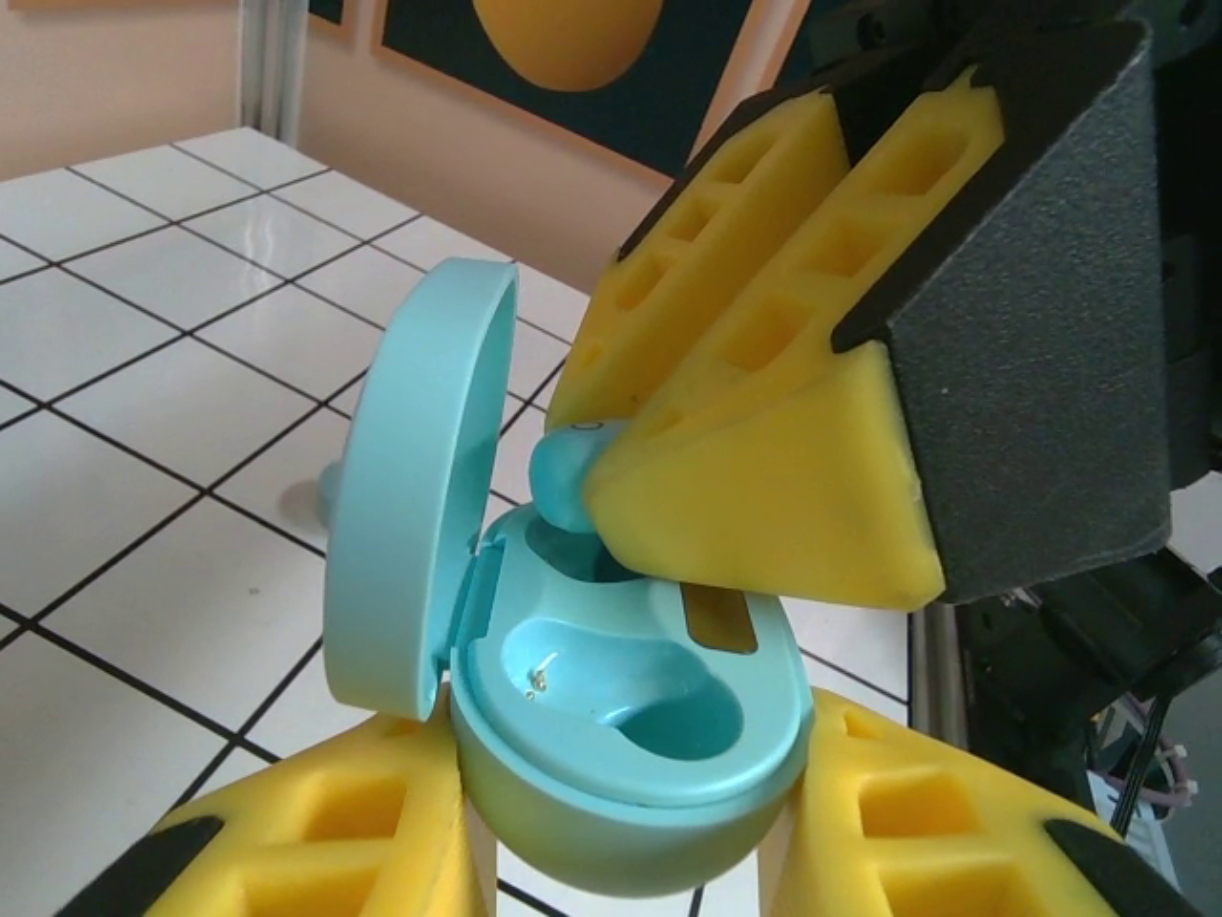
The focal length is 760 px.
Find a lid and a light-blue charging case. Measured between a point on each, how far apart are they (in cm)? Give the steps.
Lid: pixel (413, 482), depth ≈ 6.5 cm
Light-blue charging case: pixel (634, 755), depth ≈ 6.8 cm
Gap in the image plane ≈ 3.1 cm
Depth gap = 6.8 - 6.5 = 0.3 cm
Straight-line distance = sqrt(gap in the image plane^2 + depth gap^2) = sqrt(3.1^2 + 0.3^2) = 3.1 cm
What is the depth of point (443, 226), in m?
0.703
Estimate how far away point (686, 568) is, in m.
0.090
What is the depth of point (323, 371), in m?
0.492
